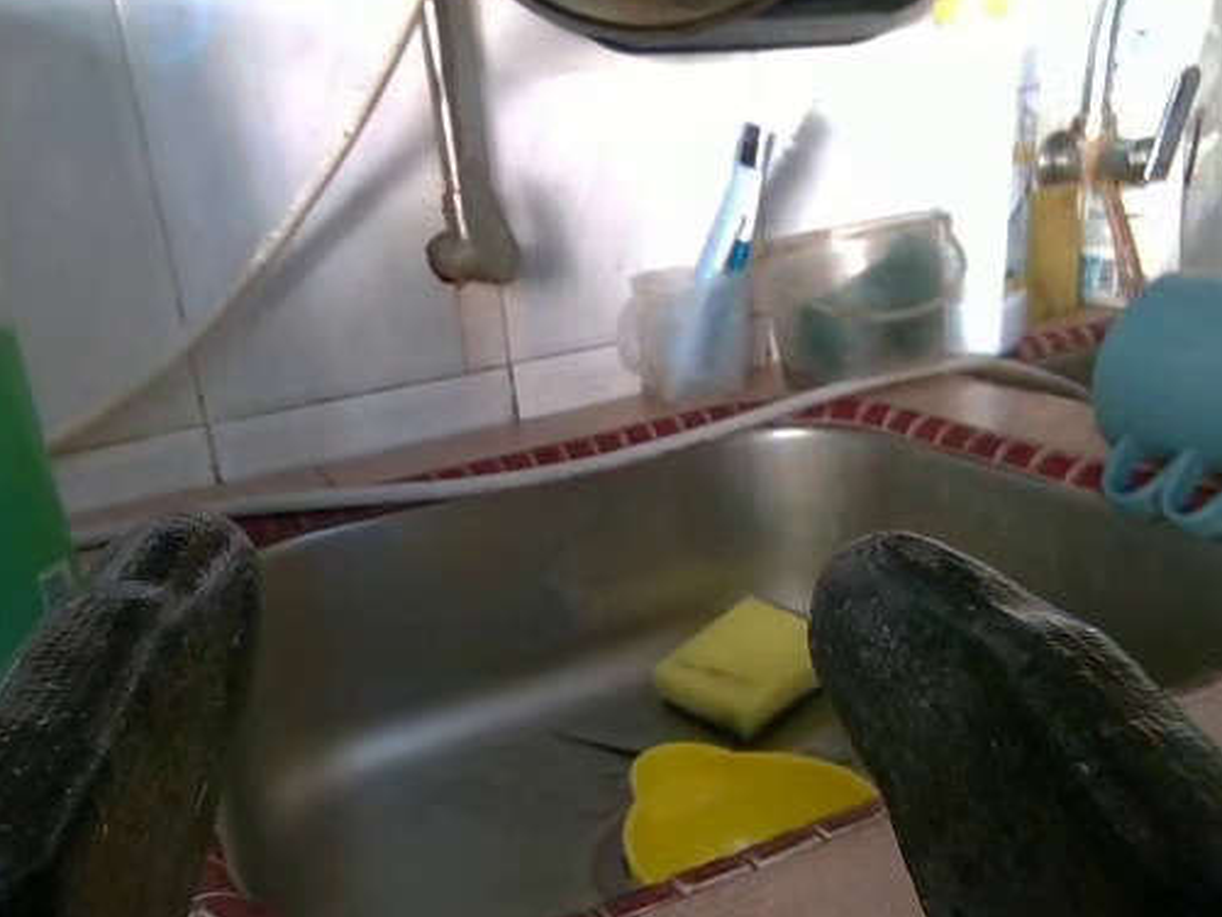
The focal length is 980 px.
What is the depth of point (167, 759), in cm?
7.5
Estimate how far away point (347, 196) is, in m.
0.549
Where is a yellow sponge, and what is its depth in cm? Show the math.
Position in the image: (745, 669)
Edge pixels: (709, 627), (777, 716)
Size in pixels = sqrt((777 - 709)^2 + (716 - 627)^2) = 112 px
True size ≈ 6.7 cm
Distance from the camera = focal length * true size / size in pixels = 980 * 6.7 / 112 = 58.6 cm
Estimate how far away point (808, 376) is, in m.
0.585
